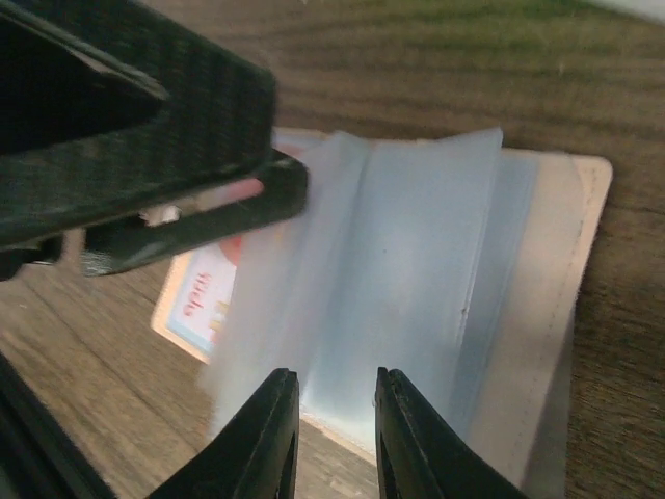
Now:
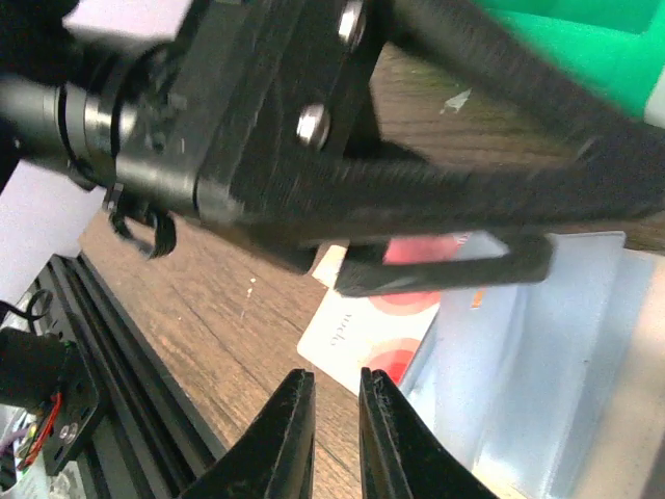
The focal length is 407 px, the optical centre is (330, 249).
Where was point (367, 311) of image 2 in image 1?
[231, 280]
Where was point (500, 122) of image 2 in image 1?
[375, 7]
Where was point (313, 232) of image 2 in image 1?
moved
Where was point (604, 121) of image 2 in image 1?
moved
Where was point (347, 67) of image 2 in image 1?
moved
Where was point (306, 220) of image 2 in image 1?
moved
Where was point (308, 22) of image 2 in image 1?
out of view
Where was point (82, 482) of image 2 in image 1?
out of view
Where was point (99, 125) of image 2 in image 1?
out of view
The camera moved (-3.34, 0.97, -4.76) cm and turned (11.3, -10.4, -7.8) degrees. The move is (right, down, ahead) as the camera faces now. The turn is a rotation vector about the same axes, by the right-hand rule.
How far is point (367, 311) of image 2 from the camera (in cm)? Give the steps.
In image 1: (231, 280)
Lens distortion: small
Corrected for the turn = (231, 280) rotated by (-11.3, 10.4, 7.8) degrees = (296, 352)
Parallax in x = 296 - 367 = -71 px
Pixels from centre = 296 - 330 = -34 px
Depth = (focal length * move right - pixels from centre * move ahead) / parallax = (407 * (-3.34) - (-34) * (-4.76)) / (-71) = (-1359.38 - 161.84) / (-71) = -1521.22 / (-71) = 21.4 cm
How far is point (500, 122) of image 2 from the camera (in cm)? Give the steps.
In image 1: (375, 7)
Lens distortion: small
Corrected for the turn = (375, 7) rotated by (-11.3, 10.4, 7.8) degrees = (471, 110)
Parallax in x = 471 - 500 = -29 px
Pixels from centre = 471 - 330 = 141 px
Depth = (focal length * move right - pixels from centre * move ahead) / parallax = (407 * (-3.34) - 141 * (-4.76)) / (-29) = (-1359.38 - (-671.16)) / (-29) = -688.22 / (-29) = 23.7 cm
